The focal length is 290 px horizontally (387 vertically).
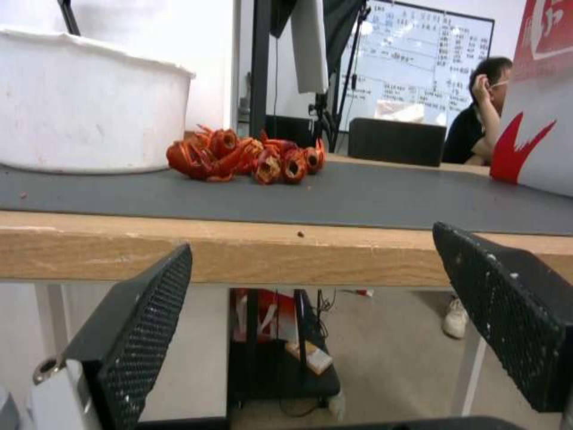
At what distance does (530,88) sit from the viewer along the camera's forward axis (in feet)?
1.605

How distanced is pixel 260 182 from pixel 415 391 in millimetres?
1235

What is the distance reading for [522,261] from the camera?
0.275ft

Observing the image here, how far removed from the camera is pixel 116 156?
11.01 inches

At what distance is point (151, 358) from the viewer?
84 mm

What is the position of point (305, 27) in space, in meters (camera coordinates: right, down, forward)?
(0.088, -0.648, 1.320)

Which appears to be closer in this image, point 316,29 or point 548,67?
point 548,67

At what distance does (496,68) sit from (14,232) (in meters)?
2.097

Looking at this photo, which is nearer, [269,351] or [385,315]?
[269,351]

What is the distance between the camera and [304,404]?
111.9 centimetres

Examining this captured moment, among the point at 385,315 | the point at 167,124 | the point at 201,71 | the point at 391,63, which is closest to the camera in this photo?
the point at 167,124

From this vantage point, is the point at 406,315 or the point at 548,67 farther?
the point at 406,315

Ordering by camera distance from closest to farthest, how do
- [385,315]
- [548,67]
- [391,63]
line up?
[548,67], [385,315], [391,63]

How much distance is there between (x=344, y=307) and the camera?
1.758 meters

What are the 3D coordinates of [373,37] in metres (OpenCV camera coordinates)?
(0.777, -1.207, 2.587)

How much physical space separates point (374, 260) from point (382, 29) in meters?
2.839

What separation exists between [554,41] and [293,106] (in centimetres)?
248.2

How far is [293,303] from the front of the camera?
3.918ft

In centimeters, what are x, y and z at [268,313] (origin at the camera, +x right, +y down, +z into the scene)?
(-7.4, 29.4, 118.2)

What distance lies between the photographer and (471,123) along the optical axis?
176.3cm

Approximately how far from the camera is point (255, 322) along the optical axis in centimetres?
110.5

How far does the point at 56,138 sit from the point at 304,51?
132.0 cm

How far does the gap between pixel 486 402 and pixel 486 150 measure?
1016 mm
